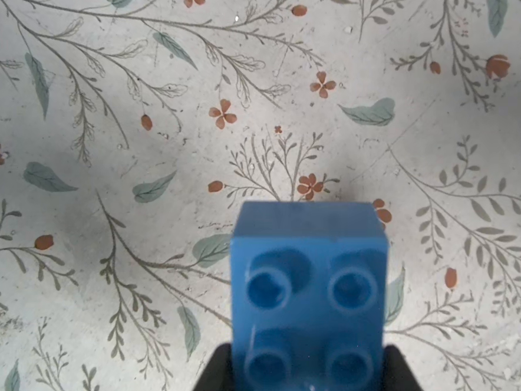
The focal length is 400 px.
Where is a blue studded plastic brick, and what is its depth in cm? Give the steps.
Location: (307, 250)
Endpoints: (233, 352), (381, 352)
Size in pixels = 381 - 233 = 148 px
Real size ≈ 2.9 cm
Distance = focal length * real size / size in pixels = 400 * 2.9 / 148 = 7.8 cm
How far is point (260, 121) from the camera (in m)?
0.210
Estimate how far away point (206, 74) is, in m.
0.212
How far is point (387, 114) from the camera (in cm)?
20.5
